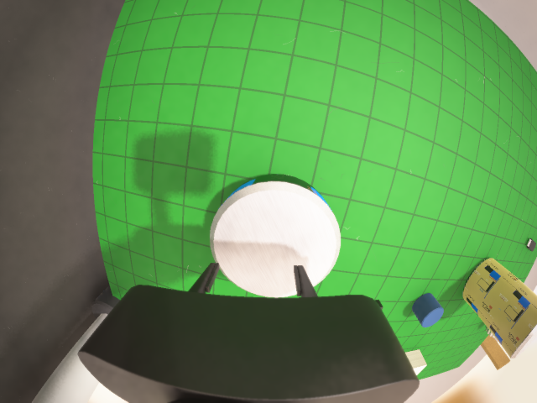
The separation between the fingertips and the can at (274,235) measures 2.2 cm.
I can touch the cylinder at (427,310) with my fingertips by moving 17.0 cm to the right, 7.8 cm down and 1.6 cm forward.
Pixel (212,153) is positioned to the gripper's left.
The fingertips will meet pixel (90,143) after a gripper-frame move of 20.7 cm to the left, 8.9 cm up and 8.2 cm forward.
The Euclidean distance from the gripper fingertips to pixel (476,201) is 22.1 cm.
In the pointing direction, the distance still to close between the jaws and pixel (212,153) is 4.3 cm.
